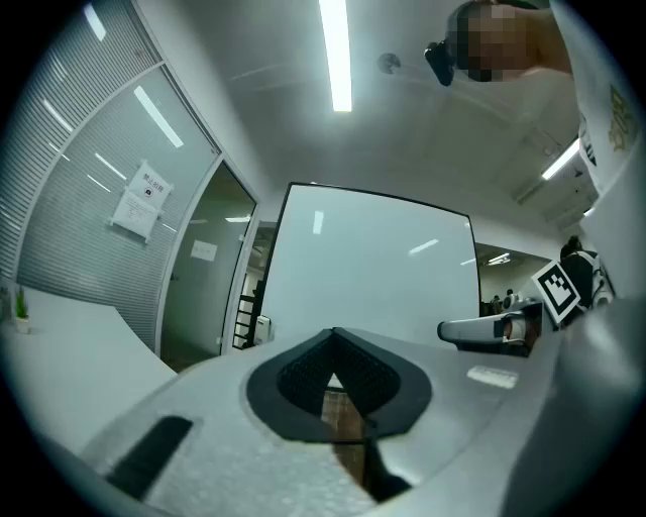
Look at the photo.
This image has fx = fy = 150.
How far away from the viewer does the box at pixel (264, 328) sit, in feet? Leave out the unit.
Answer: 1.8
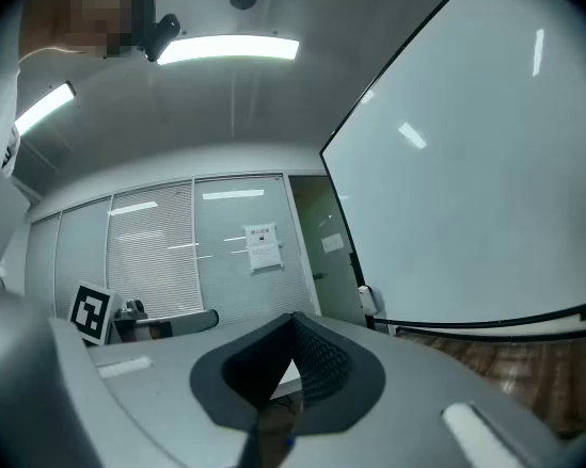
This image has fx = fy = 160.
How far away from the viewer does the box at pixel (368, 300) sit, in feet? Leave out the unit.
Answer: 1.9
